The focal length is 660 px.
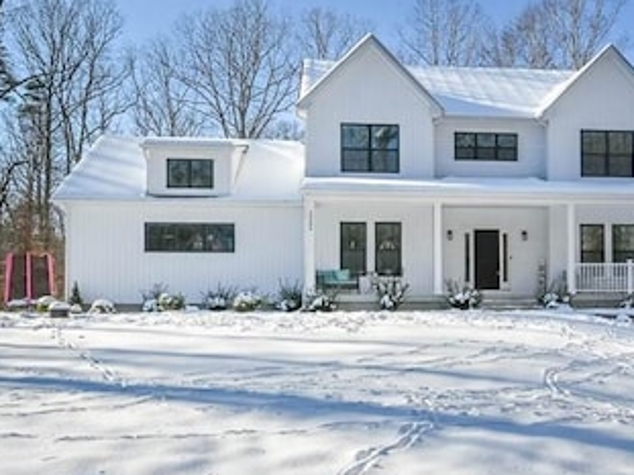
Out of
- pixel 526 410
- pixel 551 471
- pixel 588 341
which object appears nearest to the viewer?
pixel 551 471

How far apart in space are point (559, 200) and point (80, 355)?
12.7 m

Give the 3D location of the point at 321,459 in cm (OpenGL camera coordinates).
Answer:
(3, -122, -352)

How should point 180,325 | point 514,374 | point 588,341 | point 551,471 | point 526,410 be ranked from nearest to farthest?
point 551,471 < point 526,410 < point 514,374 < point 588,341 < point 180,325

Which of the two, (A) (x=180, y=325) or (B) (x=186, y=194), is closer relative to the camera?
(A) (x=180, y=325)

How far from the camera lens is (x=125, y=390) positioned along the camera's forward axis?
502 cm

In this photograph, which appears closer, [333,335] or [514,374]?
[514,374]

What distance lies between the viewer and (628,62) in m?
17.7

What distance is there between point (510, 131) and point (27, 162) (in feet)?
61.5

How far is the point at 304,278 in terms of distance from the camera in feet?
55.1

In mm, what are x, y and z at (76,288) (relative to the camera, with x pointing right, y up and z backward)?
(-5853, -1304, -16840)

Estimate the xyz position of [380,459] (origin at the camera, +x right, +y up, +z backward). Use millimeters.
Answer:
(352, -1223, -3510)

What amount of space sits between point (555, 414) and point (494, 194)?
1204 cm

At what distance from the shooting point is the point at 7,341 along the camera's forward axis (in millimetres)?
7686

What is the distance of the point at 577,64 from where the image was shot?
2628cm

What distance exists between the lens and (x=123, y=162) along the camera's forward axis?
19.5 m

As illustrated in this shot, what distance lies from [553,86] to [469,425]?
17.2 meters

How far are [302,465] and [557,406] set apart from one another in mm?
2235

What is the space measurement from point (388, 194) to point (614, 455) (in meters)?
12.3

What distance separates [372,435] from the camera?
154 inches

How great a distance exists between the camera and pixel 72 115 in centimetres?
2812

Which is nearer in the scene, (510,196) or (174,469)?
(174,469)

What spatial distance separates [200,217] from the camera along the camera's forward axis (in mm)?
17348
